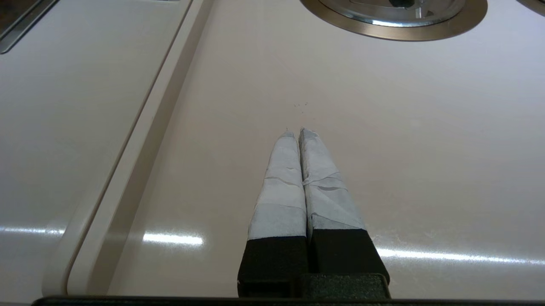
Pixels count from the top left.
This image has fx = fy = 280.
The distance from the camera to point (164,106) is 30 cm.
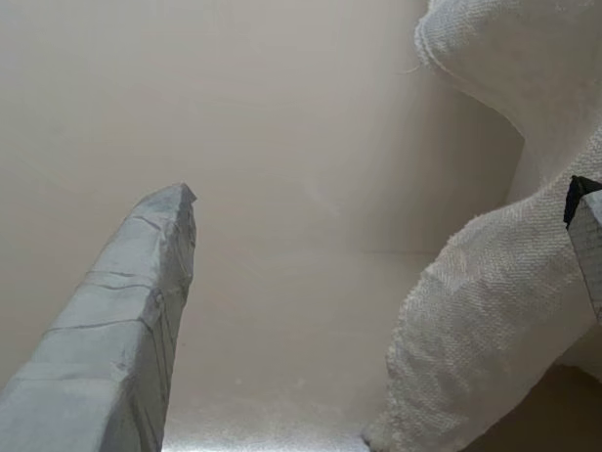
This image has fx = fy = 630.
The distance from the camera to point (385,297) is 25 cm.
